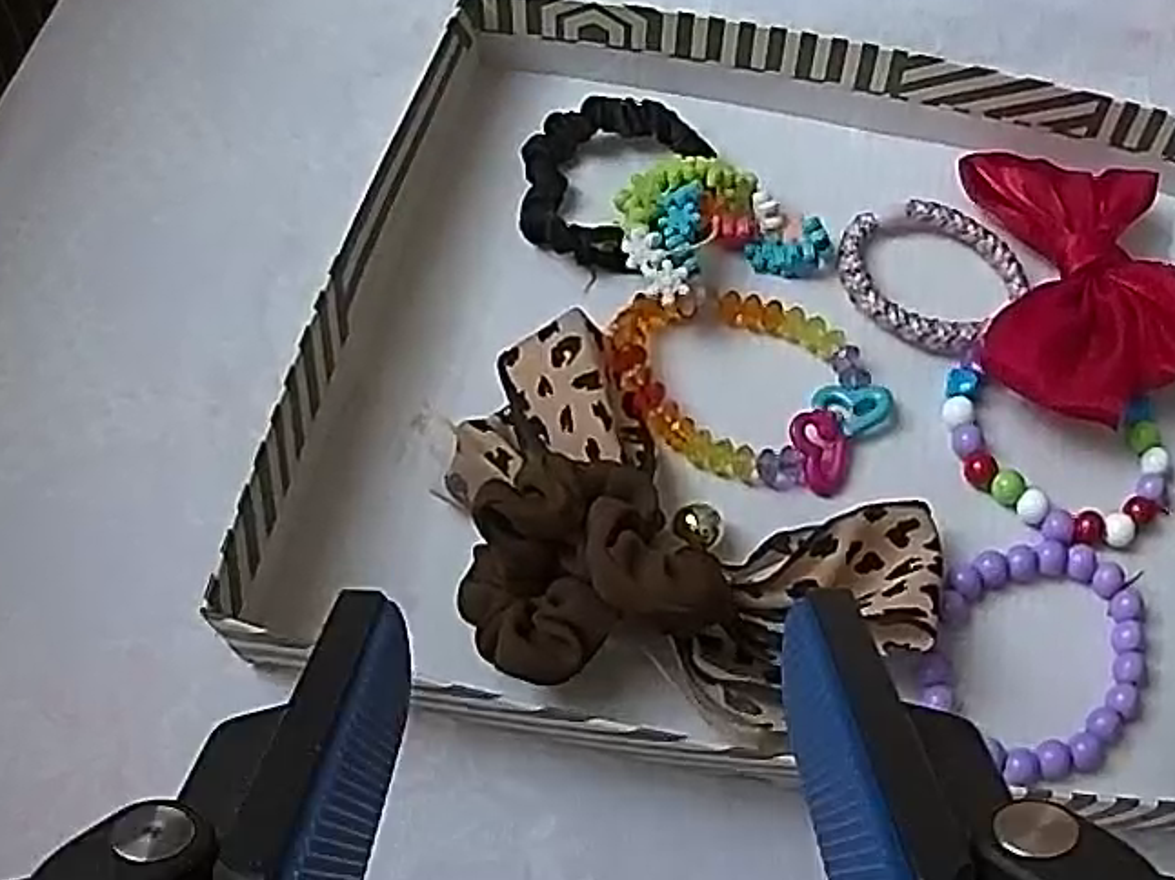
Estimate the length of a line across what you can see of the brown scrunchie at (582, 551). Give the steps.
Physical size ≈ 4.4 cm
Edge pixels: (539, 449), (609, 633)
Apparent size = √((609 - 539)² + (633 - 449)²) = 197 px
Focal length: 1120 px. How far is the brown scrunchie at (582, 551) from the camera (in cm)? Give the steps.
Depth = focal length · physical size / apparent size = 1120 · 4.4 / 197 = 25.0 cm
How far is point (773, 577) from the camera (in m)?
0.26
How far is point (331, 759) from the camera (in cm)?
8.6
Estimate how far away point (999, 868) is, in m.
0.07
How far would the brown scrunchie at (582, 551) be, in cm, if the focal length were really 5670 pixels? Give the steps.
Depth = focal length · physical size / apparent size = 5670 · 4.4 / 197 = 126.6 cm
